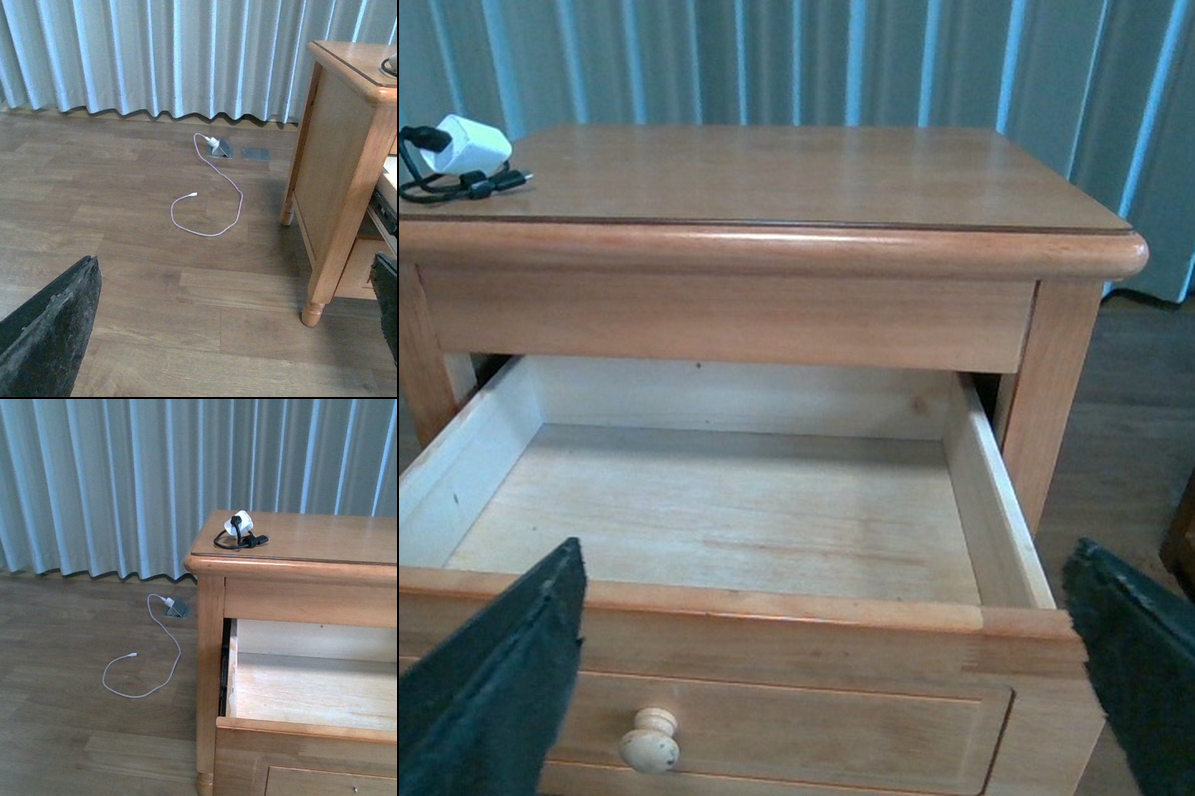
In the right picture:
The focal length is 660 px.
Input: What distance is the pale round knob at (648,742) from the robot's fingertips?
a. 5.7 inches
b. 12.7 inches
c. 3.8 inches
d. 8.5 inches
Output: d
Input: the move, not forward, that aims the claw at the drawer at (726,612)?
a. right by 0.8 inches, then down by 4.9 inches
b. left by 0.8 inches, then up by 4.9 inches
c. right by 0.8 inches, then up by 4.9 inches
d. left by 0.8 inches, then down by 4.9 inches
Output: d
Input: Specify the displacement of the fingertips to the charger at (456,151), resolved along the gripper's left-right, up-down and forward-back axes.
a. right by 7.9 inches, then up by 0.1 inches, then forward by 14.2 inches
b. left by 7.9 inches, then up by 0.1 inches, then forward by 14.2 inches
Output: b
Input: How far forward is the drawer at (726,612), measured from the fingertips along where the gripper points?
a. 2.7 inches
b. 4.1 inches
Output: b
